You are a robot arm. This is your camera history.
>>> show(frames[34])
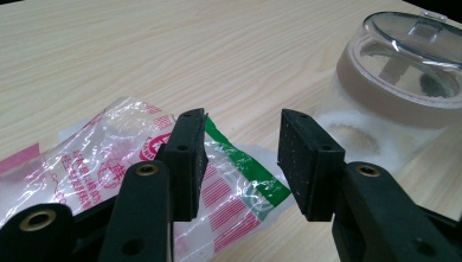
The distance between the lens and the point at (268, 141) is 23.1 centimetres.
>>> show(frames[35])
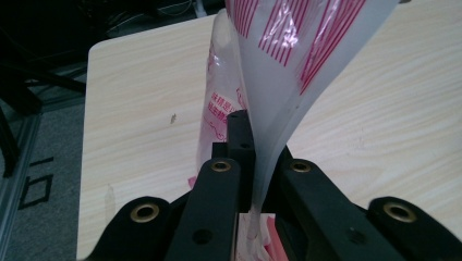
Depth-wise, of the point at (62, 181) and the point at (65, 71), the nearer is the point at (62, 181).
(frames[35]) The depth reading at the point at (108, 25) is 151.9 centimetres.
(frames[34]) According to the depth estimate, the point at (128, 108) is 16.3 centimetres from the camera.
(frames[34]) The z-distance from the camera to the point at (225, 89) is 27.1 centimetres.
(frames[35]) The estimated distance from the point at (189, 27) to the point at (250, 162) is 38.6 centimetres.
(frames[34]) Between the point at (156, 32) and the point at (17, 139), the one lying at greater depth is the point at (156, 32).
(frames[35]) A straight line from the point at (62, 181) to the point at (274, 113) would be 108.1 centimetres long.
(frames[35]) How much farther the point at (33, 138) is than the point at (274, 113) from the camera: 95.0 centimetres.
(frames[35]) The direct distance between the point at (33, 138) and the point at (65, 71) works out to 40.2 centimetres.
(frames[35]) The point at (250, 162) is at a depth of 8.6 centimetres.
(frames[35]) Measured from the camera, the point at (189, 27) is 41.1 centimetres away.
